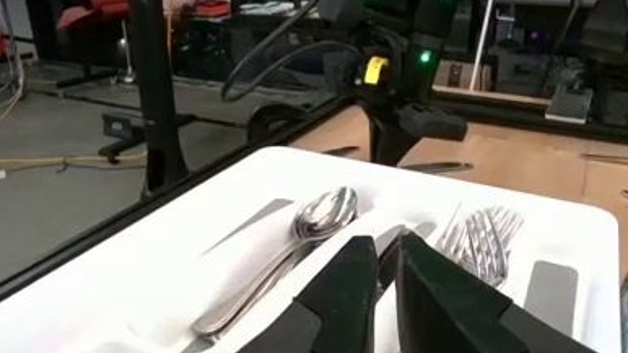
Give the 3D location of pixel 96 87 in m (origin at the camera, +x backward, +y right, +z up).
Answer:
(-4.303, -1.765, 0.730)

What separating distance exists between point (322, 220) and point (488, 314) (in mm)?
351

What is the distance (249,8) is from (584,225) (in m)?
2.243

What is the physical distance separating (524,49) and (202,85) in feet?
10.813

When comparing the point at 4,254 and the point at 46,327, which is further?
the point at 4,254

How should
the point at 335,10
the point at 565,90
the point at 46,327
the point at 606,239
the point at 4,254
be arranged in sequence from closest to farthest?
the point at 46,327 < the point at 606,239 < the point at 335,10 < the point at 565,90 < the point at 4,254

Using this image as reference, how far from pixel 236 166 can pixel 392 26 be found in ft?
0.619

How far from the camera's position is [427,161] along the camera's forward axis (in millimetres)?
616

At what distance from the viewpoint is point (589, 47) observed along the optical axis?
0.644 meters

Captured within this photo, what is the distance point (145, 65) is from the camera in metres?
2.339

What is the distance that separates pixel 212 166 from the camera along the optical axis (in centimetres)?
55.3

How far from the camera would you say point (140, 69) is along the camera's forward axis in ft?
7.707

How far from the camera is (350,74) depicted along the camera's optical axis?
0.491 meters

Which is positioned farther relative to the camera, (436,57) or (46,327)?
(436,57)

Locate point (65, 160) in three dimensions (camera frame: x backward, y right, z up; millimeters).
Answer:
(-2982, -1395, 92)

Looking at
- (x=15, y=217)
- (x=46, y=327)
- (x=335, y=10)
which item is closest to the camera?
(x=46, y=327)

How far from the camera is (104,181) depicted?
2724mm

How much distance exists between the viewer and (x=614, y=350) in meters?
0.256

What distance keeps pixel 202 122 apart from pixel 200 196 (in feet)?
10.910

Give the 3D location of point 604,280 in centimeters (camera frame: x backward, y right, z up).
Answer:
(-32.6, 18.2, -6.5)

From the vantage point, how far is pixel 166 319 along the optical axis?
31.8 cm

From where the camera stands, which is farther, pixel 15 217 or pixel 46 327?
pixel 15 217

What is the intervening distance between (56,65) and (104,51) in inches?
23.36
